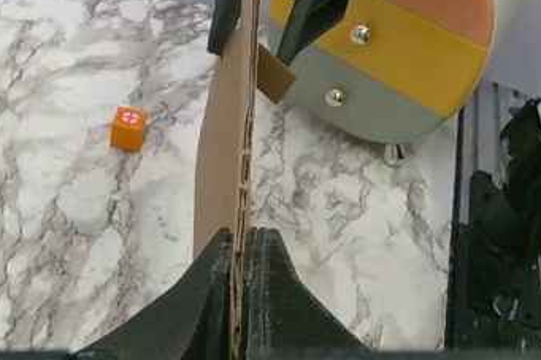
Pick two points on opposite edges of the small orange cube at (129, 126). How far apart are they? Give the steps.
True size ≈ 4.1 cm
Edges: (124, 150), (133, 108)
Size in pixels = √((133 − 124)² + (150 − 108)²) = 43 px
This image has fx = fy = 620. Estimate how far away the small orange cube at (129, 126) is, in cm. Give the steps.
Depth = focal length × true size ÷ size in pixels = 620 × 4.1 ÷ 43 = 59.1 cm
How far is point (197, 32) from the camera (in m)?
0.784
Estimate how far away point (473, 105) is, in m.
0.816
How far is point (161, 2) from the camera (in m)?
0.819
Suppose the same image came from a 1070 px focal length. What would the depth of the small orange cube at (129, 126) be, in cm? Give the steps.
Depth = focal length × true size ÷ size in pixels = 1070 × 4.1 ÷ 43 = 102.0 cm
